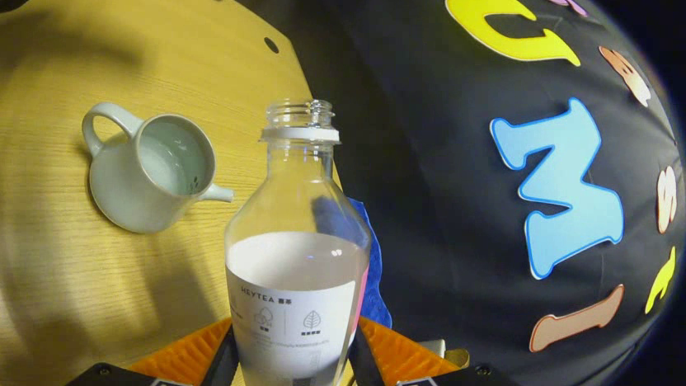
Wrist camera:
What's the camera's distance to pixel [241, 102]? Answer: 35.3 cm.
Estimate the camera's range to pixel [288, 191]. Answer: 9.5 cm.
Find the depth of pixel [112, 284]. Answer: 12.5 cm.
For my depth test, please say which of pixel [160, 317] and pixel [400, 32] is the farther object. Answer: Pixel [400, 32].
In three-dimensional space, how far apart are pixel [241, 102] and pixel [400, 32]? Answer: 42.2 cm.
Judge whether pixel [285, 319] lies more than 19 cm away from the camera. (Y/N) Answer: N.
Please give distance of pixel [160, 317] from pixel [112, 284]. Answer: 5.1 cm.
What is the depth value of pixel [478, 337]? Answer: 42.5 cm.
